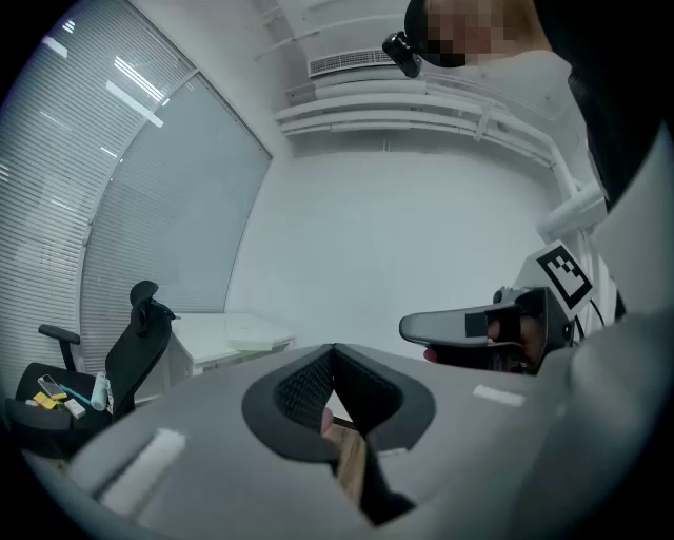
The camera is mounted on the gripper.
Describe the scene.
A wide-angle view shows a white room with blinds on the left and pipes and a vent near the ceiling. A black office chair with small items on its seat stands beside a white table. A person in dark clothing is partly visible on the right, near a device bearing a black-and-white square marker.

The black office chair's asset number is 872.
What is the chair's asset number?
The black office chair's asset number is 872.

Quick one: depth of the spot at pixel (255, 176)? [m] Return JSON.
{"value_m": 1.3}

Which object, the spot at pixel (280, 167) or the spot at pixel (329, 309), has more distance to the camera? Return JSON.
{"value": "spot at pixel (280, 167)"}

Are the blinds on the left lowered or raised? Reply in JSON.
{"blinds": "lowered"}

Is the spot at pixel (319, 333) further away from the camera than the point at (251, 339)? Return JSON.
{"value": true}

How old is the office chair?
Can't tell from the photo.

